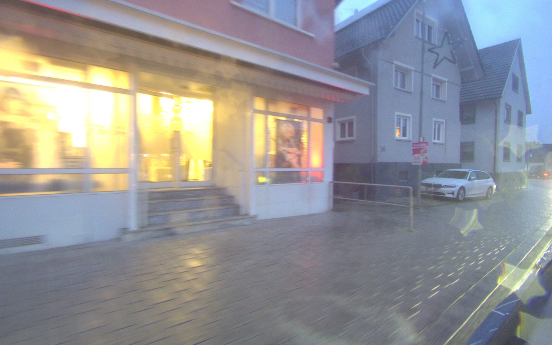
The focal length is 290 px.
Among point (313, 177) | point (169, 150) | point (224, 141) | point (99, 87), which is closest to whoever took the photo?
point (99, 87)

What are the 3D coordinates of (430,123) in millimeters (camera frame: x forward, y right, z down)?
(15067, 8334, -2324)

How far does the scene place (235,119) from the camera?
265 inches

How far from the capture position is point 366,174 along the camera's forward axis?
522 inches

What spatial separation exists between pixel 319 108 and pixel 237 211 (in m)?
3.79

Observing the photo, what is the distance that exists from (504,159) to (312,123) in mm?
20046

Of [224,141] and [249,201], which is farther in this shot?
[224,141]

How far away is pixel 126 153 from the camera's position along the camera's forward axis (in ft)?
16.5

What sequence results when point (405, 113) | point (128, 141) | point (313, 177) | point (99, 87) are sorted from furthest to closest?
point (405, 113), point (313, 177), point (128, 141), point (99, 87)

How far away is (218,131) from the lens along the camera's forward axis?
7.18m

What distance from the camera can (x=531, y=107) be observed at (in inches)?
999

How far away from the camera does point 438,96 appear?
52.2 ft

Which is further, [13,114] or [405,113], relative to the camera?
[405,113]

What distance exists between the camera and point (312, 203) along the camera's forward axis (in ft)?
25.9

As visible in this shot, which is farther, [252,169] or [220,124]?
[220,124]

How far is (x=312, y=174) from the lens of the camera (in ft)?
26.4

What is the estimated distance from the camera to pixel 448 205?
1077 cm

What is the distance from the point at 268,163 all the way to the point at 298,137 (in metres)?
2.21

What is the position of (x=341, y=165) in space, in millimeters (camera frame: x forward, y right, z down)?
(15304, 3684, -187)

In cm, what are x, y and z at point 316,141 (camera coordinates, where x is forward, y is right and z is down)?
(848, 130, -80)

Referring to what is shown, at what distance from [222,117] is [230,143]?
27.8 inches

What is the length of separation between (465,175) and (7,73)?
51.8ft

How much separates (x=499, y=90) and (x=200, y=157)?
887 inches
